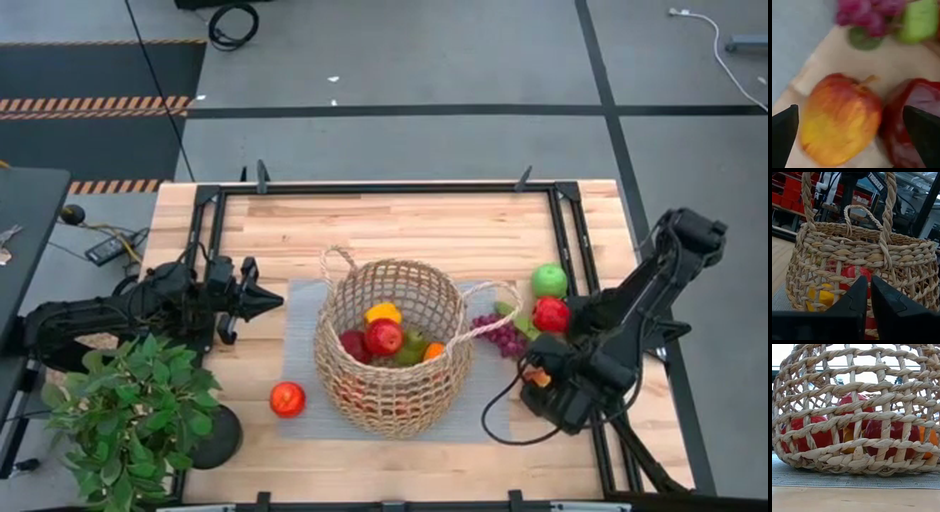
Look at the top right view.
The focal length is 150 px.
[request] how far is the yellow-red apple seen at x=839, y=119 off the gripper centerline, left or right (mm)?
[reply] Best guess: 11 mm to the left.
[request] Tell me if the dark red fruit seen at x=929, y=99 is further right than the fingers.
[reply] yes
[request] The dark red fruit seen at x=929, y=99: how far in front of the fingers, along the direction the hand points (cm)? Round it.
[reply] 3 cm from the fingertips.
